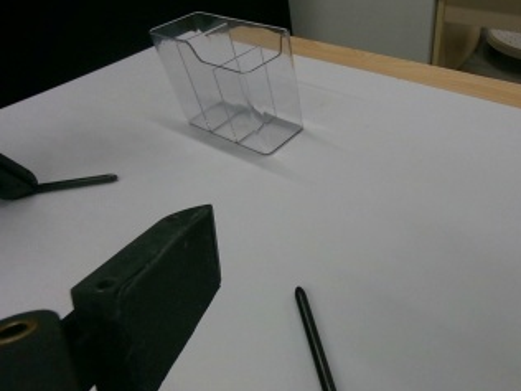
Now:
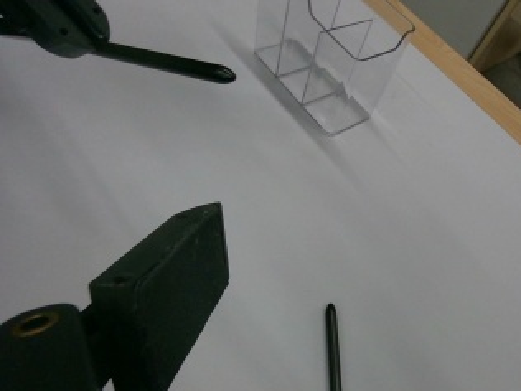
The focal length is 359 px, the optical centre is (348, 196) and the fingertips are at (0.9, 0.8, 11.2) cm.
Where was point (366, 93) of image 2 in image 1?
[289, 109]
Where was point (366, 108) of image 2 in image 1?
[296, 121]
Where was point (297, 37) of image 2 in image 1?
[218, 97]
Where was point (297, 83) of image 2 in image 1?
[226, 127]
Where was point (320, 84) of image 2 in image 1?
[252, 122]
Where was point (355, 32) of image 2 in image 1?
[248, 57]
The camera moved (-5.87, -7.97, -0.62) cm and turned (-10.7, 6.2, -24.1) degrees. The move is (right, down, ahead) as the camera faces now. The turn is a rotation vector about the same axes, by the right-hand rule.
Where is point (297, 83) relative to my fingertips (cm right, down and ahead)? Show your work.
In image 1: (226, 127)
Lens distortion: small
With the camera's turn undone = (226, 127) rotated by (10.7, -6.2, 24.1) degrees = (230, -7)
Disparity in y = -7 - 83 = -90 px
Pixels from centre = -7 - 196 = -203 px
Depth = (focal length * move down - pixels from centre * move ahead) / disparity = (359 * (-7.97) - (-203) * (-0.62)) / (-90) = (-2861.23 - 125.86) / (-90) = -2987.09 / (-90) = 33.2 cm
Right of the camera = (x - centre x) * depth / focal length = (297 - 348) * 33.2 / 359 = -4.7 cm
Down from the camera = (y - centre y) * depth / focal length = (83 - 196) * 33.2 / 359 = -10.5 cm
From the fingertips = (right, down, depth) - fingertips = (-4.7, -10.5, 33.2) - (0.9, 0.8, 11.2) = (-5.6, -11.3, 22.0) cm
Between the fingers? no
